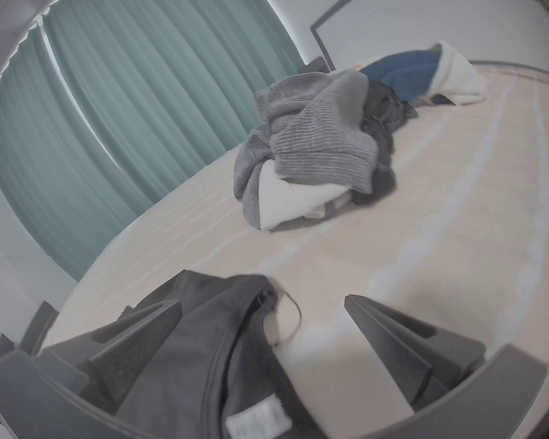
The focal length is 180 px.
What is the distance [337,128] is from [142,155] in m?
1.481

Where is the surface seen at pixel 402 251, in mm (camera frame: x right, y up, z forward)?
(88, -22, 106)

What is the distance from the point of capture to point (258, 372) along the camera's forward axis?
0.083 m

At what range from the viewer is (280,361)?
3.54 inches

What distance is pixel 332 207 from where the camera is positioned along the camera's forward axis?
16.1 cm

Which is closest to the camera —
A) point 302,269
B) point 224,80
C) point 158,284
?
point 302,269

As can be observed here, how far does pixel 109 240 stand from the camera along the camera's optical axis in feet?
4.145

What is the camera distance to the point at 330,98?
131 mm

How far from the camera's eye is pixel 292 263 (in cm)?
14.6

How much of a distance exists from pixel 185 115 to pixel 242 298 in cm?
139.1

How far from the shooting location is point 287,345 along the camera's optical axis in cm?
9.7

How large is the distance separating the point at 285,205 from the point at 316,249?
48 mm

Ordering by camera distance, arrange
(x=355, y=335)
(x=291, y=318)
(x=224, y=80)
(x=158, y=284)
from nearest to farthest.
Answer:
(x=355, y=335) < (x=291, y=318) < (x=158, y=284) < (x=224, y=80)

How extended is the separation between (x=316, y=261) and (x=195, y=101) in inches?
55.14

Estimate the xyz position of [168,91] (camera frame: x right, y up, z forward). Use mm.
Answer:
(-746, 921, 941)

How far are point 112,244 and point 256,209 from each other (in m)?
1.192

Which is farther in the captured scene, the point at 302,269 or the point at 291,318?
the point at 302,269

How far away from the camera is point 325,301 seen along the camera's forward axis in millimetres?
109

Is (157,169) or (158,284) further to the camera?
(157,169)

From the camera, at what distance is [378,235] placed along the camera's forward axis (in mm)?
125

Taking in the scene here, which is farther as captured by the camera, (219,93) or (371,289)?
(219,93)

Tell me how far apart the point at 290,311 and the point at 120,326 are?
0.328 feet

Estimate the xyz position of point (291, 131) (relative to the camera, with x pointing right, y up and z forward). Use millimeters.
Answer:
(15, 70, 130)
